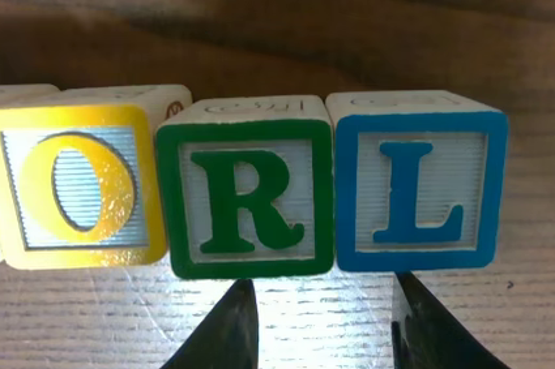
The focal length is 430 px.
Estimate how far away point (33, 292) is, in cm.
11.2
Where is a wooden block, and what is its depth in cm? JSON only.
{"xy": [419, 138], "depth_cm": 7.2}
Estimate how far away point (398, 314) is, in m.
0.091
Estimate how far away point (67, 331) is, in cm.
11.5
